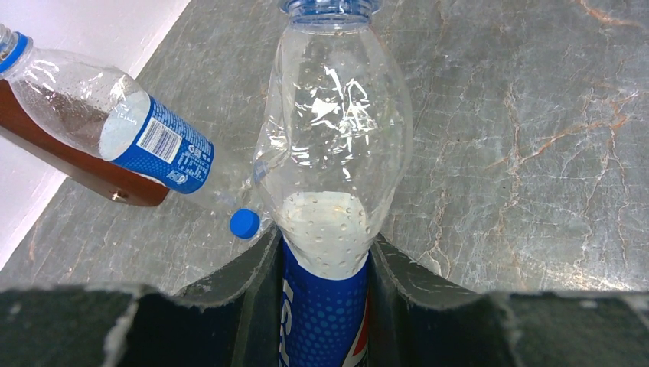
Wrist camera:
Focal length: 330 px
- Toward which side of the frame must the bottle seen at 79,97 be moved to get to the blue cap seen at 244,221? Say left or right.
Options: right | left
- right
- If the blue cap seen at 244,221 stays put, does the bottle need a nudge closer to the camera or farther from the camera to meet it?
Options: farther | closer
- farther
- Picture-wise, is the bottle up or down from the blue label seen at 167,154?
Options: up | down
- up
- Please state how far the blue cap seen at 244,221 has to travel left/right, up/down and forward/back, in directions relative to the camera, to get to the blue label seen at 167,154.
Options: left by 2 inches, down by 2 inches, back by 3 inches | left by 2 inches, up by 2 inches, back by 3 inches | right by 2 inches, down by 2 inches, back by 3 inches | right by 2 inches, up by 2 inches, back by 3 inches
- left by 2 inches, up by 2 inches, back by 3 inches
